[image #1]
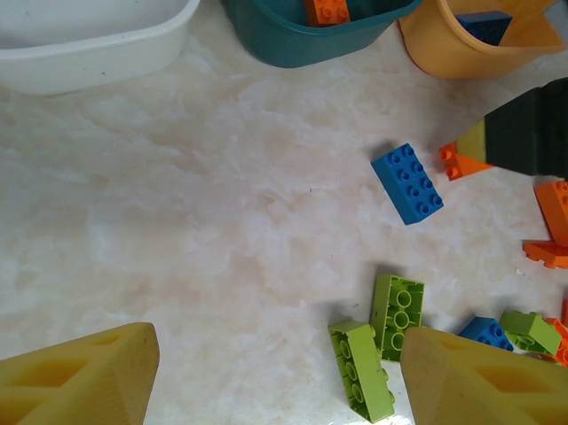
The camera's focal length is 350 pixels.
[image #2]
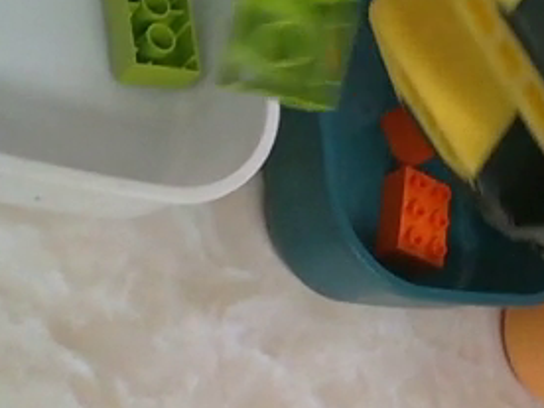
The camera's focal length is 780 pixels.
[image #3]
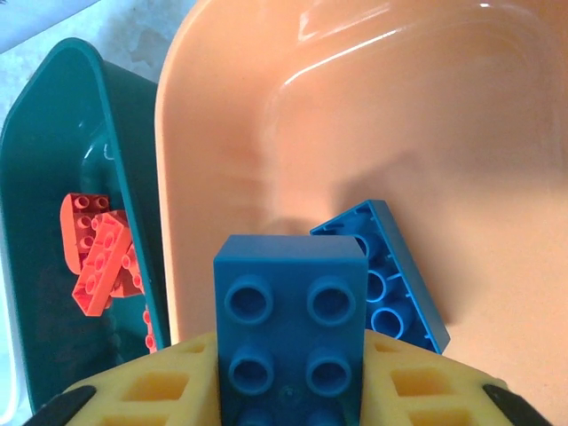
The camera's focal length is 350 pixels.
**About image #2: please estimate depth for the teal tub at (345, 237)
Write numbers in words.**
Three hundred twelve millimetres

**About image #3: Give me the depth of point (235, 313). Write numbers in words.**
Seventy millimetres

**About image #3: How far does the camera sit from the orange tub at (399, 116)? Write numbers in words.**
One hundred fifty-five millimetres

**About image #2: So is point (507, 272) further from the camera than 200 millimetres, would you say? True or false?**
True

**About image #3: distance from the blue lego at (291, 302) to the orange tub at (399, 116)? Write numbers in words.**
One hundred sixteen millimetres

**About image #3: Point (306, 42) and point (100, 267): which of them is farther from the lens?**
Point (100, 267)

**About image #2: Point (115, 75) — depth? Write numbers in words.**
Three hundred forty-six millimetres

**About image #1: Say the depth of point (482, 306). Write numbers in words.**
Three hundred thirteen millimetres

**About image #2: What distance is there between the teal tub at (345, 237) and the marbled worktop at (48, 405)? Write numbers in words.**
One hundred thirty-two millimetres

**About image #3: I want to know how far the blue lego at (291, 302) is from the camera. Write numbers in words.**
Seventy millimetres

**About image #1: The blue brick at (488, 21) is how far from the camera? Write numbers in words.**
Three hundred thirty-four millimetres

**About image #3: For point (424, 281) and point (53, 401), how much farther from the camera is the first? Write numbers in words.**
Ninety-one millimetres

